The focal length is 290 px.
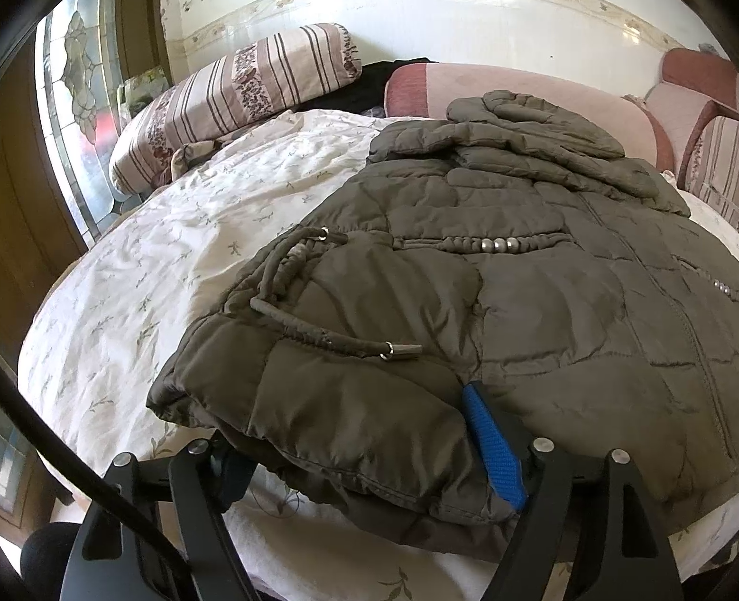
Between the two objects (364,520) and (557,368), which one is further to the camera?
(557,368)

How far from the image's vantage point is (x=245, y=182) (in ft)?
1.323

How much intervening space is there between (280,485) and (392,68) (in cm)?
87.5

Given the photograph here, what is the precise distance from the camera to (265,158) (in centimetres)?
50.3

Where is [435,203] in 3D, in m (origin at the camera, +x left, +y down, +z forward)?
(-0.051, -0.074, 0.213)

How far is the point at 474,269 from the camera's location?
154 mm

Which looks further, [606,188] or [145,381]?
[606,188]

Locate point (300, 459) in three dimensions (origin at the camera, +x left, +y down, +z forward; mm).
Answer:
(19, 44, 71)

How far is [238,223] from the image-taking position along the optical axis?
273 mm

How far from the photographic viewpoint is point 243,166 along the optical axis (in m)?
0.491

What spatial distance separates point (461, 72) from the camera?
19.70 inches

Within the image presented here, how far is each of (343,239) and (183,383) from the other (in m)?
0.110

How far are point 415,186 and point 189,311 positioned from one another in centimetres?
19.7

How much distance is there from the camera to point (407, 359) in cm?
10.7

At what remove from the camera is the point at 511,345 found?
0.114 meters

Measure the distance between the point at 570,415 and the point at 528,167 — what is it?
0.271 metres

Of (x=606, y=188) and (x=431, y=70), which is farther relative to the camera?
(x=431, y=70)

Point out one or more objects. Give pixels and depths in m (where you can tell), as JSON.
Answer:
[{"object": "striped bolster pillow", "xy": [221, 100], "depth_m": 0.513}, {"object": "stained-glass window", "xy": [74, 110]}, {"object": "olive quilted puffer jacket", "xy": [515, 286], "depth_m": 0.141}, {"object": "white floral sheet", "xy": [150, 276], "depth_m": 0.225}, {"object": "pink headboard", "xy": [539, 91], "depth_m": 0.451}]
